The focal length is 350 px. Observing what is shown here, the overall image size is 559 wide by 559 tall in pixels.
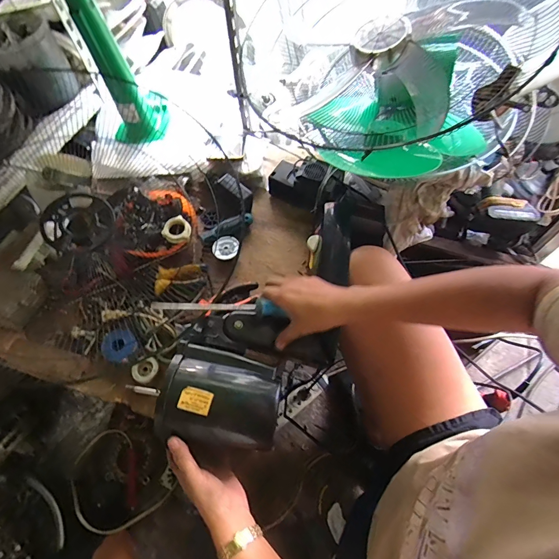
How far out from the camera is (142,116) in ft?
2.41

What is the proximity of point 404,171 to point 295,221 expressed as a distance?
0.25 m

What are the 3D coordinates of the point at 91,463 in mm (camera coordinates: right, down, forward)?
(-425, 417, 784)

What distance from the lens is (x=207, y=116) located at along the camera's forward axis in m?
0.93

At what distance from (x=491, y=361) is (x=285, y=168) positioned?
2.338ft

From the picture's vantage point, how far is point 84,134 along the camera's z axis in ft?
3.04

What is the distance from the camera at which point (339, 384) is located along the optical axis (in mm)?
842

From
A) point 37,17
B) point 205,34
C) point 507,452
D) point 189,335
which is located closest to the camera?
point 507,452

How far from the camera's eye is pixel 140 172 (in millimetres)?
708

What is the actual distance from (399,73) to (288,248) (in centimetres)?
36.7

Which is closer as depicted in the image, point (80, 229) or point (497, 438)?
point (497, 438)

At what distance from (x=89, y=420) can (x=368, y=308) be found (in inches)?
29.39

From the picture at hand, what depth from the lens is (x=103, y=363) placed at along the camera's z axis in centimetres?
56.4

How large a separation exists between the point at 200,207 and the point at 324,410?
1.822 ft

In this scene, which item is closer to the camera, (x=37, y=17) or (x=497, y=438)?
(x=497, y=438)

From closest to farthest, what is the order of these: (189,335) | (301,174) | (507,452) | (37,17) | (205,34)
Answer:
(507,452) → (189,335) → (301,174) → (37,17) → (205,34)

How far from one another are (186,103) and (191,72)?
0.293 feet

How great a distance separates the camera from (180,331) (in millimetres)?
585

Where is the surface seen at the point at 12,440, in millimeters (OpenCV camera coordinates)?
(-586, 353, 760)

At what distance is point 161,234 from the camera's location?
639 millimetres

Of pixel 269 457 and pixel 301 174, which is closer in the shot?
pixel 301 174

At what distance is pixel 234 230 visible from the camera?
693 millimetres

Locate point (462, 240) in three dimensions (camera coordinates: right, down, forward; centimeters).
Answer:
(43.2, -9.2, 81.9)
